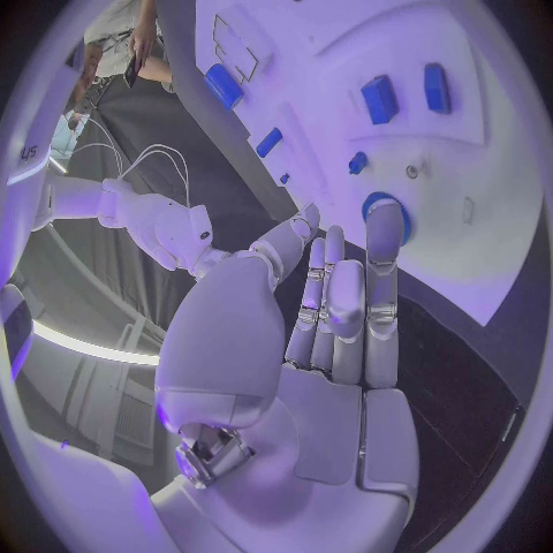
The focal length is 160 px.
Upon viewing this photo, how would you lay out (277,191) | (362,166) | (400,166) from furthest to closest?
(277,191) → (362,166) → (400,166)

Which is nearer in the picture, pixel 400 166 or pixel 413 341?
pixel 400 166

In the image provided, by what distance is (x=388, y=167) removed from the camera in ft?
0.35

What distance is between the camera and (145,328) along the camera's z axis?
190.8 centimetres

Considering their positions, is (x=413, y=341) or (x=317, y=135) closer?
(x=317, y=135)

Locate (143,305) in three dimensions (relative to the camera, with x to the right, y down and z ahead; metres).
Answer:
(-1.120, 0.186, 0.996)

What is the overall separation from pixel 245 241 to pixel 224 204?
0.915 ft

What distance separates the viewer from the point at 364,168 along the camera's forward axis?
13.1 cm

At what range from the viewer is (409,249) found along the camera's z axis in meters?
0.14

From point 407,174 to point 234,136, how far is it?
0.45 metres

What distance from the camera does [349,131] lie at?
110 millimetres

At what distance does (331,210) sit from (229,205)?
0.97 m

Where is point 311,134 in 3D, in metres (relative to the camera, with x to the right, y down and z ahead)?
(0.038, -0.135, 0.151)

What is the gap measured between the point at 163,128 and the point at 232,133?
881 millimetres

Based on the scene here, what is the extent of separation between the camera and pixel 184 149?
2.634 feet

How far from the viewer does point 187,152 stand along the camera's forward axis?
2.674 feet

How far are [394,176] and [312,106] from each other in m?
0.10

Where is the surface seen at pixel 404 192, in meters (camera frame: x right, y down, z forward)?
(0.117, -0.063, 0.108)

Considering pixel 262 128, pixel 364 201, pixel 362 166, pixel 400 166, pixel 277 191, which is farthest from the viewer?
pixel 277 191

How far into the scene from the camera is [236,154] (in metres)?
0.47

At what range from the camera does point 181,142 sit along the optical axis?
78.6cm

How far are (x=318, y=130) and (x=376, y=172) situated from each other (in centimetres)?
7.2

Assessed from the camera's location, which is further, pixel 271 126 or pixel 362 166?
pixel 271 126
